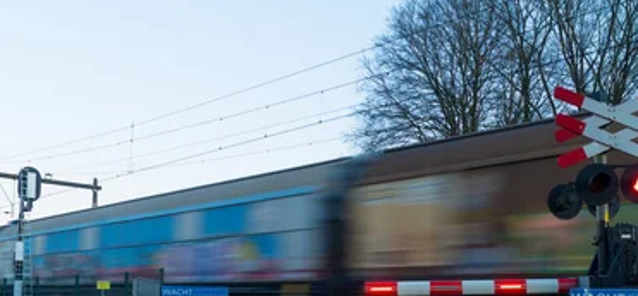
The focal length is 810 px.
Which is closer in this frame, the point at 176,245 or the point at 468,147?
the point at 468,147

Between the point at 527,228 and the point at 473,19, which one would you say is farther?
the point at 473,19

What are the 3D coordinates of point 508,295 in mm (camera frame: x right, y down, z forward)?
(2882, 2245, 12175)

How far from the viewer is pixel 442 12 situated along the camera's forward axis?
3236 centimetres

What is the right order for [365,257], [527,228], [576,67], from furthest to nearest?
[576,67] → [365,257] → [527,228]

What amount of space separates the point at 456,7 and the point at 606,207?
25.5 meters

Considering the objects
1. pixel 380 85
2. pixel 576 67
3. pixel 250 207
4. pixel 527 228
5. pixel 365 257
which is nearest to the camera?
pixel 527 228

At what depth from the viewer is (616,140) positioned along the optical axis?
726 cm

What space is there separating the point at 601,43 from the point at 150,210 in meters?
16.6

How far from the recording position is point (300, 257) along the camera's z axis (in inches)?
646

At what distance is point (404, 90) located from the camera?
3304cm

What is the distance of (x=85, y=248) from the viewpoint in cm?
2550

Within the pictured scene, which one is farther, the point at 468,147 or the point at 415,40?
the point at 415,40

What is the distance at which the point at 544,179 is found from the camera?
39.0 feet

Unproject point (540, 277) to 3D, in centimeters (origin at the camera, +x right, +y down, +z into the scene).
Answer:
(326, 191, 1172)

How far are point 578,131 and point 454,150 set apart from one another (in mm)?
6516

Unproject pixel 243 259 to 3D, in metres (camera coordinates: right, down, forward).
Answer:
(-1.63, 2.41, 17.84)

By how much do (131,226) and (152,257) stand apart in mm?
1530

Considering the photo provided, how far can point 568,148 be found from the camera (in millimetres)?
11727

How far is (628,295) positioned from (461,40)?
25504 millimetres

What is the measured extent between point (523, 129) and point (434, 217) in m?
2.13

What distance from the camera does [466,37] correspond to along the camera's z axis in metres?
31.2

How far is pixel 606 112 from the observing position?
743 cm
